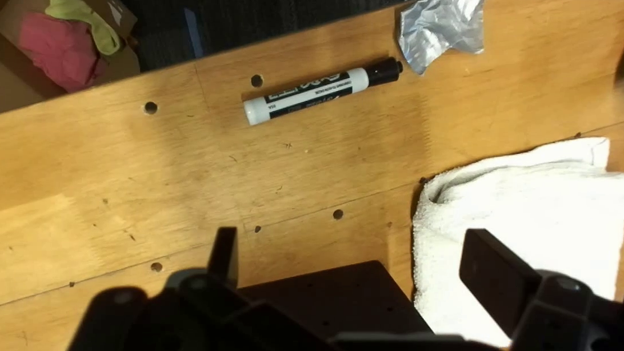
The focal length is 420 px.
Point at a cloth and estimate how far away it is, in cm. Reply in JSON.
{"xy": [55, 41], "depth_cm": 96.3}
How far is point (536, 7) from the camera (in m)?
0.323
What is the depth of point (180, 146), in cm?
32.1
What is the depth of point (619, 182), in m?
0.364
